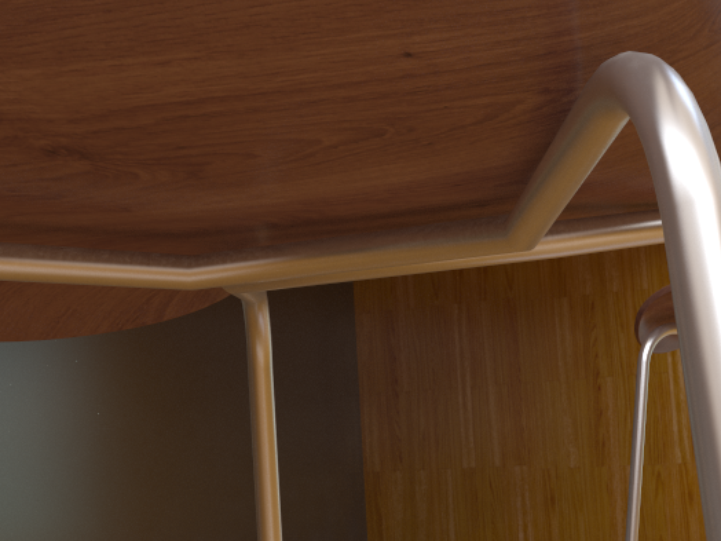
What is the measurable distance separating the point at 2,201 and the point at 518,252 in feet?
0.51

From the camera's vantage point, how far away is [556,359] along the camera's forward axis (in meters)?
2.09

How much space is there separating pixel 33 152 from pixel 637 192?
7.3 inches

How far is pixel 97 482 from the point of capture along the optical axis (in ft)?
5.41

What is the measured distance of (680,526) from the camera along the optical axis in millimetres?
1960

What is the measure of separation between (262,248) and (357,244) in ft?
0.12

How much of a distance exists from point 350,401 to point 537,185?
6.38 ft

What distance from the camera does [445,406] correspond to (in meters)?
2.18

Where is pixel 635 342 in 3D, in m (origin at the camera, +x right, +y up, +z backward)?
(0.46, -0.12, -2.02)

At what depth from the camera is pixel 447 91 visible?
27 centimetres

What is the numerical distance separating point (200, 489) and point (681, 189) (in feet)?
5.55

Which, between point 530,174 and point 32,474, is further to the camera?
point 32,474

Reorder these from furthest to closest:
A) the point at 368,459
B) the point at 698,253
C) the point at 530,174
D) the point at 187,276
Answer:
the point at 368,459
the point at 187,276
the point at 530,174
the point at 698,253

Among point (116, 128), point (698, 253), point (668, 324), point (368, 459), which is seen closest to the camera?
point (698, 253)

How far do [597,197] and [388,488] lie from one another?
6.20 feet

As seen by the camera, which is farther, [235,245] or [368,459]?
[368,459]

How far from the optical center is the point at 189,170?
1.05 feet

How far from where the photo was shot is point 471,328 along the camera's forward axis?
2171mm

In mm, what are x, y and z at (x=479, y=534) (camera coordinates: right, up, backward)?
(209, -465, -2135)

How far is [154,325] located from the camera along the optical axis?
5.86 feet

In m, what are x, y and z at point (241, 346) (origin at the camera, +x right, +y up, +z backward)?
(-0.19, -0.12, -1.96)

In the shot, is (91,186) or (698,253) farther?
(91,186)

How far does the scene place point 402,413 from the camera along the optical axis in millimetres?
2225
